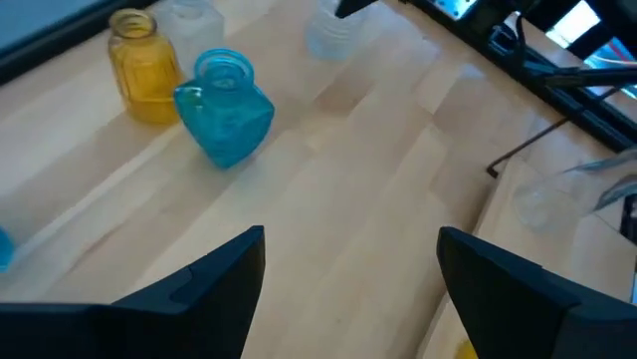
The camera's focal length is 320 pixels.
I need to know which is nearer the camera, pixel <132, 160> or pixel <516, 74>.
pixel <132, 160>
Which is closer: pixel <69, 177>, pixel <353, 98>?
pixel <69, 177>
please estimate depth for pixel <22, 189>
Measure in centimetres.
about 29.8 cm
